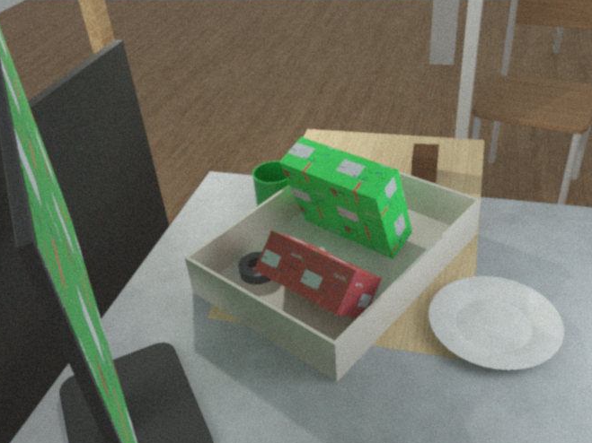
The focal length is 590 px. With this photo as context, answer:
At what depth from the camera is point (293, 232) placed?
42.84 inches

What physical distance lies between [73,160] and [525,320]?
799 millimetres

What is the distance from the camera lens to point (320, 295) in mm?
848

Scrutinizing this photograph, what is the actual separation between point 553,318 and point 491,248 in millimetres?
184

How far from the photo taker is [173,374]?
834 millimetres

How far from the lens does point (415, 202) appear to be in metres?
1.099

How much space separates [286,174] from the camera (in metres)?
1.013

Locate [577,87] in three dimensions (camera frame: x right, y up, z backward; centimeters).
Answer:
(118.7, 56.7, -255.4)

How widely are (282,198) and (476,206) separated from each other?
0.335 m

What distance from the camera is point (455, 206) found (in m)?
1.044

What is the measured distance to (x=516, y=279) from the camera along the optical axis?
955mm

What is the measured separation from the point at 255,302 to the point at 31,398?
0.475 meters

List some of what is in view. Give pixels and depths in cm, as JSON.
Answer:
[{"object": "box", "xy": [317, 275], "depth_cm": 85.7}, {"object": "plate", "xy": [496, 323], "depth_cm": 87.8}, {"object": "block", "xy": [425, 161], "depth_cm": 116.3}]

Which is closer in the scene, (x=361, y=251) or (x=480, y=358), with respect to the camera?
(x=480, y=358)

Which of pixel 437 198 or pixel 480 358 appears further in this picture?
pixel 437 198

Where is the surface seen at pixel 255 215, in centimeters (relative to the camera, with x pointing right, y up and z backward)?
(-7.0, 1.0, -103.4)

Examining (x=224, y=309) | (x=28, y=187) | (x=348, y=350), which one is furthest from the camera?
(x=224, y=309)

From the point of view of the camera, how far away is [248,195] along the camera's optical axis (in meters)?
1.202
